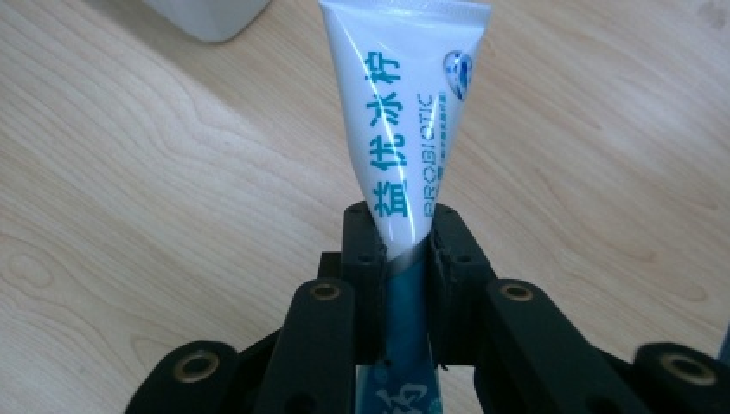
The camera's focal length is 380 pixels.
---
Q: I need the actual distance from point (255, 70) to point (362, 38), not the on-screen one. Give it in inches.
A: 7.0 inches.
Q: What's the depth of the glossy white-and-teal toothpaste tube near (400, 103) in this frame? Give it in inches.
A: 3.3 inches.
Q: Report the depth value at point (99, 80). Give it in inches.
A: 8.9 inches.
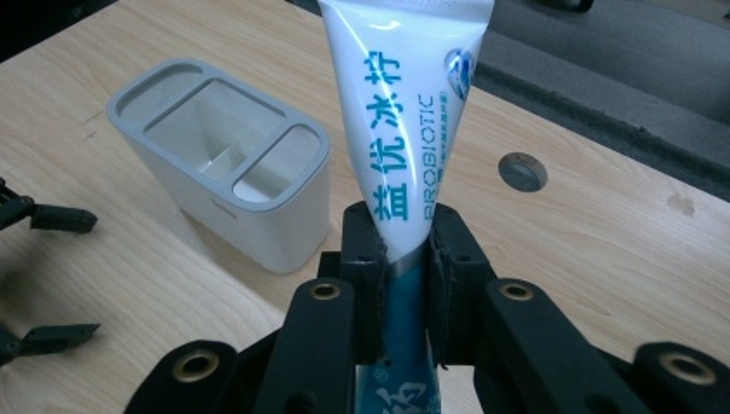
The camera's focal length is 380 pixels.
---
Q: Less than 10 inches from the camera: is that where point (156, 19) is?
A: No.
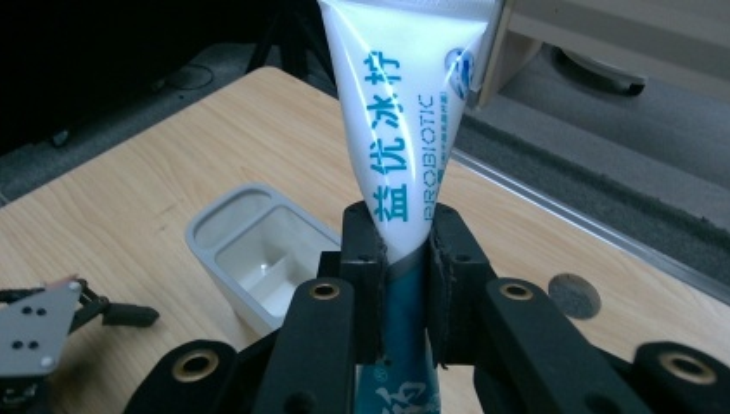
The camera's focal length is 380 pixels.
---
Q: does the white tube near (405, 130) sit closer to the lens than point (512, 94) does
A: Yes.
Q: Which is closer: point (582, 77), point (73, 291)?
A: Point (73, 291).
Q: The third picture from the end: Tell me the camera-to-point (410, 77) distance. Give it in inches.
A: 3.3 inches.
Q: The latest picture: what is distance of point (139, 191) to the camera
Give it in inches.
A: 17.8 inches.
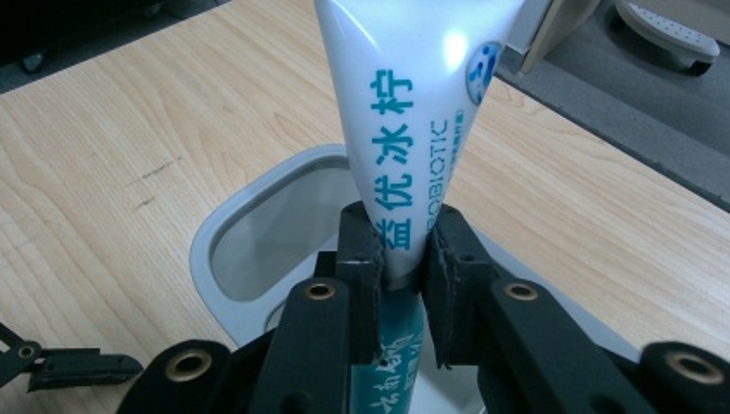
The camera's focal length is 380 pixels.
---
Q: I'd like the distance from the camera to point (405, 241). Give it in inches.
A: 3.5 inches.
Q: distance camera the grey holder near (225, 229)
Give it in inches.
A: 5.0 inches.
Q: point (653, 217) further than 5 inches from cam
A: Yes.
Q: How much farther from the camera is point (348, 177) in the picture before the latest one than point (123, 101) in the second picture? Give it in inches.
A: 8.2 inches.
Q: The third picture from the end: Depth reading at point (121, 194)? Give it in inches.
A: 13.5 inches.
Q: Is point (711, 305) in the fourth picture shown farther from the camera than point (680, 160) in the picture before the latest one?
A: No.
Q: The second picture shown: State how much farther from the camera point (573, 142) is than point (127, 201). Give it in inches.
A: 2.4 inches.
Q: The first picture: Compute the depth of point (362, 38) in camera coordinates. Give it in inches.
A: 3.3 inches.
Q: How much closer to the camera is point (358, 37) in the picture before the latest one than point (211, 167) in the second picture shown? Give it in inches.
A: 9.4 inches.
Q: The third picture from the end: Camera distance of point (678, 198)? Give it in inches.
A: 14.6 inches.
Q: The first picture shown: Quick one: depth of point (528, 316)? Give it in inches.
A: 2.5 inches.
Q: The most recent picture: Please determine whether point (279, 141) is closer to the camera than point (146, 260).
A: No.
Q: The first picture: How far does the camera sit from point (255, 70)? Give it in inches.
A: 9.4 inches.
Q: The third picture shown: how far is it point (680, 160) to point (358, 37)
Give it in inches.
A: 66.9 inches.
